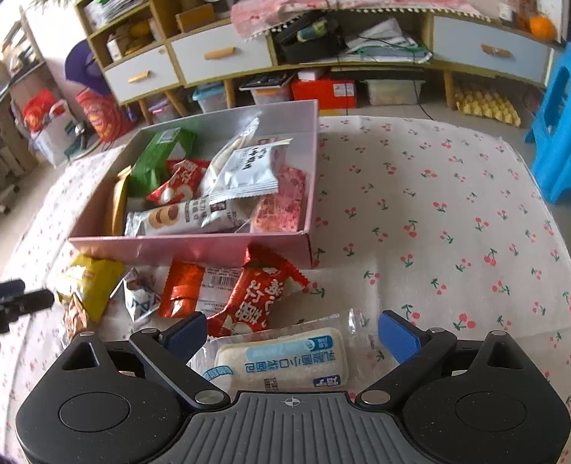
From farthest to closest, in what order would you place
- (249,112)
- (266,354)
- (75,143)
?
(75,143), (249,112), (266,354)

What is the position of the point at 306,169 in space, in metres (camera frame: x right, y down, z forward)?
(0.022, -0.067, 0.296)

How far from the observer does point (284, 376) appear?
0.154 meters

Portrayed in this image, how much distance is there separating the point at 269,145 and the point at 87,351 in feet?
0.720

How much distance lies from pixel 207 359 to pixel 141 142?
313 millimetres

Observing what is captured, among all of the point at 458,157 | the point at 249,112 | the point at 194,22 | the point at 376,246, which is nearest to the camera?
the point at 376,246

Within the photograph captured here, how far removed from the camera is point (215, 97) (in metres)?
1.076

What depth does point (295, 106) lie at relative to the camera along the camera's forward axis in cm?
31.4

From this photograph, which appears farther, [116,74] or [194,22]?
[116,74]

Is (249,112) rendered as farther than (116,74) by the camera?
No

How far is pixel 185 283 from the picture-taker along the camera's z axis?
0.707ft

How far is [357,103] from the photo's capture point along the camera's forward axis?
973mm

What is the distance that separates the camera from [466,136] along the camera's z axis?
29.1 centimetres

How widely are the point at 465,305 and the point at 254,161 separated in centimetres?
20.4

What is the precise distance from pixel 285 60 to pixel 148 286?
934mm

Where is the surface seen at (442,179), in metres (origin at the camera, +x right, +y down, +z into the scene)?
(0.160, -0.056, 0.255)

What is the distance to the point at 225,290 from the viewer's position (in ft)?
0.699

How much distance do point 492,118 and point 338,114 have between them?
2.044 ft

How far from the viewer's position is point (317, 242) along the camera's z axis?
0.776 ft

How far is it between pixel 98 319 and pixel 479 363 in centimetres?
28.2

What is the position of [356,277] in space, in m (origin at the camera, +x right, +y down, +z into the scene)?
(0.054, 0.035, 0.209)

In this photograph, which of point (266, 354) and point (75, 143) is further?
point (75, 143)

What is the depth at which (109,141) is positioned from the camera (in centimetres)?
128.8
